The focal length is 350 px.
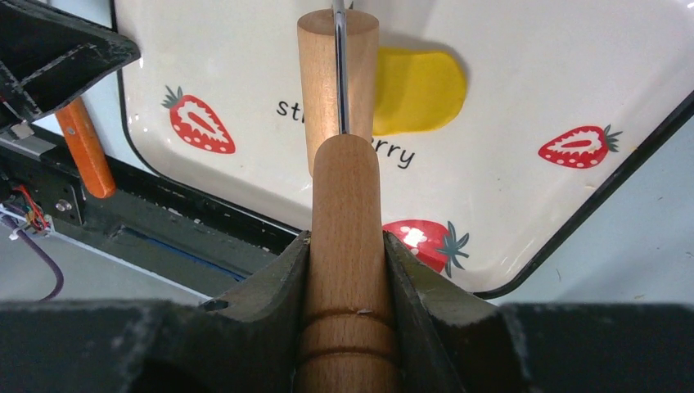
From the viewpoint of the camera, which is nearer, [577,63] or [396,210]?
[577,63]

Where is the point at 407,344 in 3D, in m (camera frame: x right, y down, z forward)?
(0.015, 0.038, 0.092)

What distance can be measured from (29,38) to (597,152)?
351mm

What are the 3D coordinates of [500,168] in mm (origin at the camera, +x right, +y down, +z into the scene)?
(108, -21, 251)

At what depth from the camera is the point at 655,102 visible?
0.20 meters

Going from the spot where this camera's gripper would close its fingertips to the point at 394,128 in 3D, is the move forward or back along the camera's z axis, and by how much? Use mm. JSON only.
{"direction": "forward", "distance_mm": 94}

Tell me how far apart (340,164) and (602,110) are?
0.587 feet

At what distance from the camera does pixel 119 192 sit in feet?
1.18

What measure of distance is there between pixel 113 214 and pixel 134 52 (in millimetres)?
207

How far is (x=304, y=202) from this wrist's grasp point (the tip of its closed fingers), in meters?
0.17

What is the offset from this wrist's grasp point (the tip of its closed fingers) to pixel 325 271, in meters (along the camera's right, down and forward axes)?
(-0.007, 0.006, -0.040)

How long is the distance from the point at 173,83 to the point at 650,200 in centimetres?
35.7

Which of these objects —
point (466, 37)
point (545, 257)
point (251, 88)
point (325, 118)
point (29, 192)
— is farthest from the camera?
point (29, 192)

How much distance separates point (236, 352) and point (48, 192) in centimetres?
44.6

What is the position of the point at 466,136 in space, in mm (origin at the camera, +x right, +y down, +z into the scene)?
(80, -43, 243)

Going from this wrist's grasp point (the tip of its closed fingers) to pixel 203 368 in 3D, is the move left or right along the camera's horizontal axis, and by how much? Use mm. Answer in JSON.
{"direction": "left", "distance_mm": 19}

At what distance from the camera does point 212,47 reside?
9.78 inches

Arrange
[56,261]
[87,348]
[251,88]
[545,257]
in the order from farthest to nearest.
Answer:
[56,261]
[545,257]
[251,88]
[87,348]

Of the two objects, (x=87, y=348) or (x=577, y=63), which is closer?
(x=87, y=348)

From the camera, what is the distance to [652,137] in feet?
0.70

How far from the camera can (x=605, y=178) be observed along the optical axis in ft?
0.78

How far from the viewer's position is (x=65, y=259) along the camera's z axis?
1.495ft

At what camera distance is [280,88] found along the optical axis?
0.838ft

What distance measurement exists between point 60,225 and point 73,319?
19.65 inches

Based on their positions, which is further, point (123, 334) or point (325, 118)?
point (325, 118)

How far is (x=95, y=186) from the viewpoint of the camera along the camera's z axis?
337mm

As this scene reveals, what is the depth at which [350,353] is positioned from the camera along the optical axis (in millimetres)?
92
